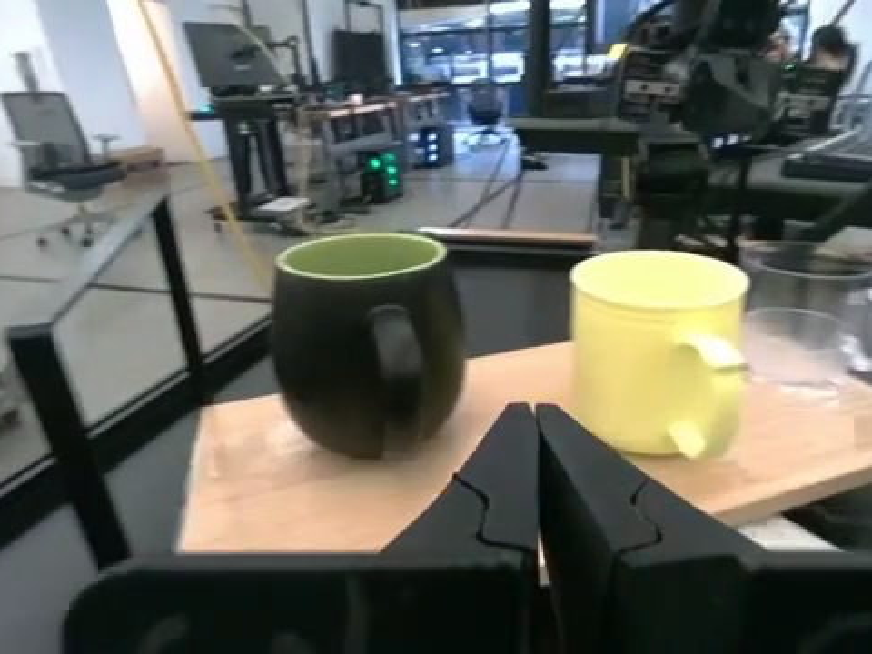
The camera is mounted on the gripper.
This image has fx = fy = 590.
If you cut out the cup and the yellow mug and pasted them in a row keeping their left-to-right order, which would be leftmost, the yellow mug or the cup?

the cup

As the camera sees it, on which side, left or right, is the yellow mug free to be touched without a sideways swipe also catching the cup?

right

